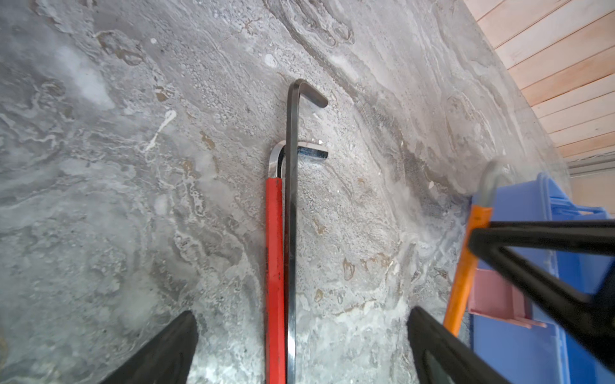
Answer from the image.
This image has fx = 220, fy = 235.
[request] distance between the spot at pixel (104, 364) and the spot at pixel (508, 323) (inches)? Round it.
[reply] 13 inches
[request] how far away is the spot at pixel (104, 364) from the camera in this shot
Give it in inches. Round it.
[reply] 4 inches
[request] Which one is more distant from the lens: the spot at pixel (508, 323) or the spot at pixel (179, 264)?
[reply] the spot at pixel (508, 323)
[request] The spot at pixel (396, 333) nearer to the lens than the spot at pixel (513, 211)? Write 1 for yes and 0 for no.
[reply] 1
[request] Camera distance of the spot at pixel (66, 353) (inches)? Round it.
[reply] 4 inches
